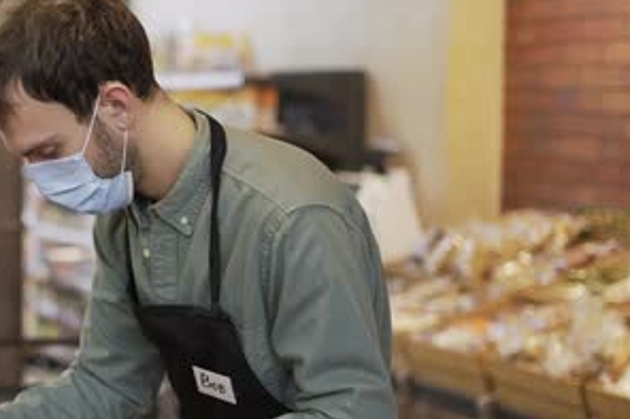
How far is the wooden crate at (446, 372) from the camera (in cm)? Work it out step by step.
Edge pixels: (402, 357), (488, 381)
Physical span ≈ 27.8 cm
Apparent span = √((488 − 402)² + (381 − 357)²) = 89 px
Focal length ≈ 1730 px
Depth = focal length × physical span / apparent span = 1730 × 27.8 / 89 = 540.4 cm
